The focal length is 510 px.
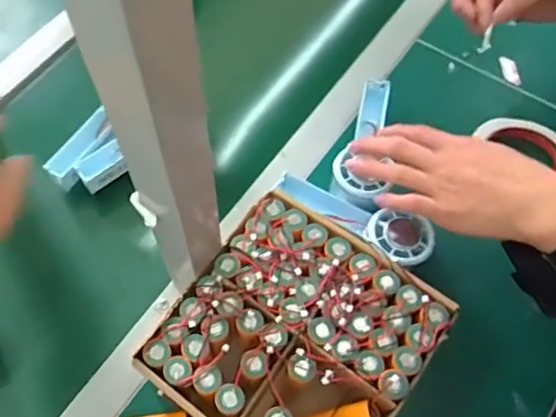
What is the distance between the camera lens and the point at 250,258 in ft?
1.397

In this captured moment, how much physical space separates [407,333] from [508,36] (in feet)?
1.304

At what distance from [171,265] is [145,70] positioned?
0.282 metres

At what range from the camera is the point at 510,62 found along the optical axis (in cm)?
63.3

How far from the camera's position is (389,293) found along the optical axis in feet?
1.386

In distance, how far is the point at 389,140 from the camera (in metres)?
0.443

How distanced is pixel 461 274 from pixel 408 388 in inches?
5.14

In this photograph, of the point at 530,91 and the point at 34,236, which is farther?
the point at 530,91

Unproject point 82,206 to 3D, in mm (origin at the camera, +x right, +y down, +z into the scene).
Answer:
(-208, -3, 525)

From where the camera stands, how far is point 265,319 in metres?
0.408

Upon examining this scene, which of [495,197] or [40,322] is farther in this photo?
[40,322]

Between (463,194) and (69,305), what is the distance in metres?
0.385

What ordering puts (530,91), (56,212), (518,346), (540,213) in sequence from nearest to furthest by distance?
(540,213) < (518,346) < (56,212) < (530,91)

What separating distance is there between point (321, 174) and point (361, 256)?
0.131 m

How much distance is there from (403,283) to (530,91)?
348mm

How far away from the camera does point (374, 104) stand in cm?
56.3

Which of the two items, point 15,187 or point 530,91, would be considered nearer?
point 15,187

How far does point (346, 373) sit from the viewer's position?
0.392m

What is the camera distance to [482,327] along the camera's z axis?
470mm

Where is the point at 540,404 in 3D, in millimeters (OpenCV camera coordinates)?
(223, 169, 458)

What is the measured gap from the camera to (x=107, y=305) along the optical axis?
527 mm

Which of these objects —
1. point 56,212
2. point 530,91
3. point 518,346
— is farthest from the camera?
point 530,91

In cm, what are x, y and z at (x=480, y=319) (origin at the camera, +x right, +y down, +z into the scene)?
(17.7, 9.9, 47.0)
